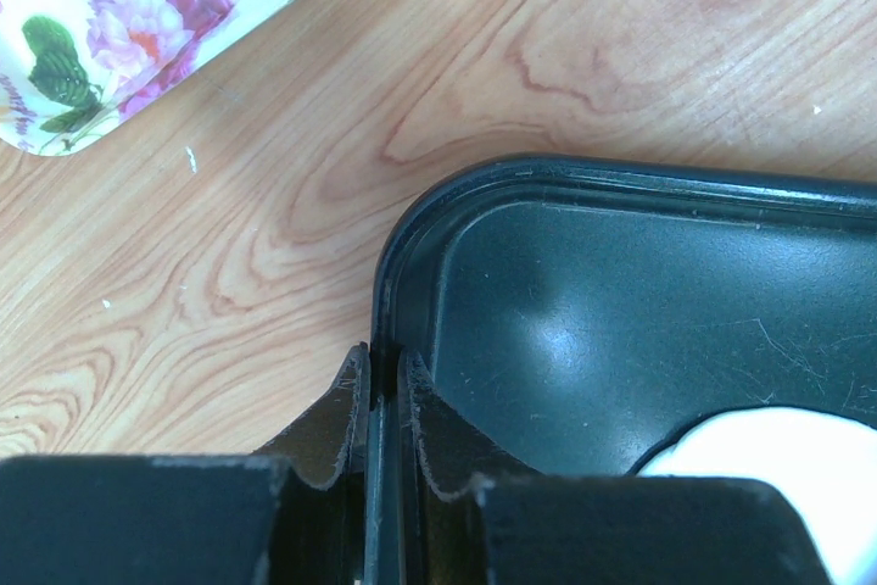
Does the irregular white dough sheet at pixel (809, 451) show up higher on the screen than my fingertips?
No.
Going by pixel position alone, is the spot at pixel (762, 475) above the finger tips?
No.
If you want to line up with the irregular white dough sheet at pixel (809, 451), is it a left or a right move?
I'm going with right.
